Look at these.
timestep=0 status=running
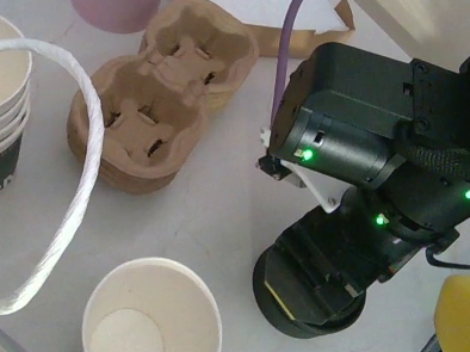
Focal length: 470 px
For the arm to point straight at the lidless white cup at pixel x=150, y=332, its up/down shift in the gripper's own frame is 25 centimeters down.
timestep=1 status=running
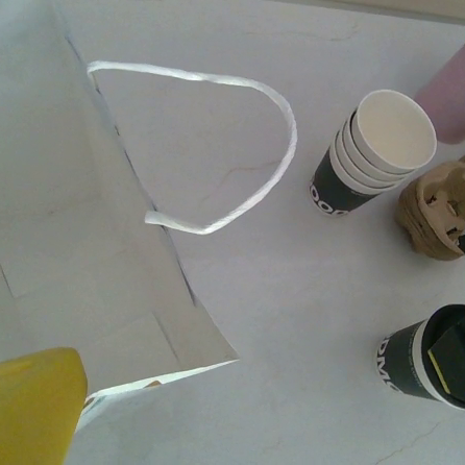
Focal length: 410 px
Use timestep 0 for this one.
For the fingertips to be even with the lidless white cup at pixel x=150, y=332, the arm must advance 21 centimeters.
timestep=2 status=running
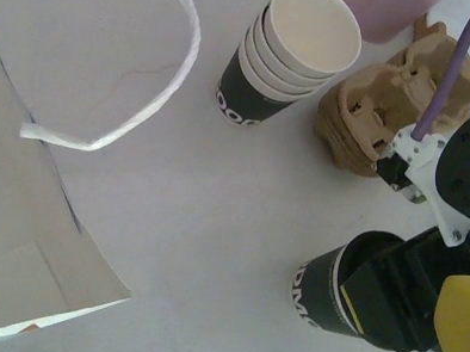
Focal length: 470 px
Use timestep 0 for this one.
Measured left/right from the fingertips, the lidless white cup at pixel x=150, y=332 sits 4 centimeters to the left.
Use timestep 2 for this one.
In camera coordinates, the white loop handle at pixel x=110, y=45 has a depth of 50 centimeters.
